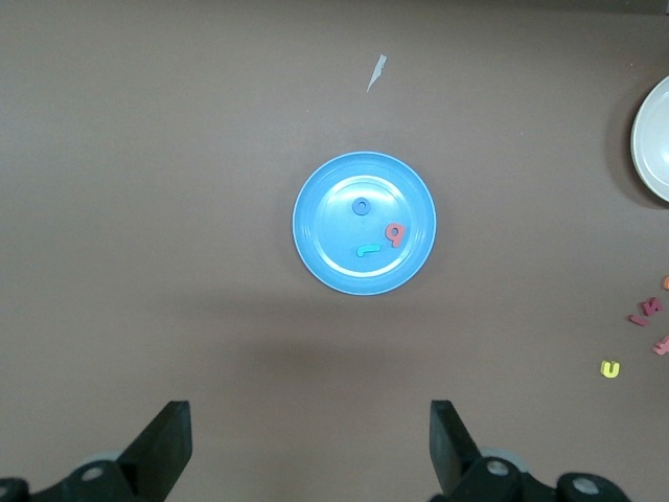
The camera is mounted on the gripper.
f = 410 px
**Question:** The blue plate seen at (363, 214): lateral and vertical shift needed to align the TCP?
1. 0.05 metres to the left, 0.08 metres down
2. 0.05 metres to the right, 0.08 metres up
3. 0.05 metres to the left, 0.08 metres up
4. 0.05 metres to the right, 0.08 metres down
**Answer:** 2.

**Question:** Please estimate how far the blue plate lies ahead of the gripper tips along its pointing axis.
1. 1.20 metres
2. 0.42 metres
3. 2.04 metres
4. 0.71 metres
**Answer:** 2.

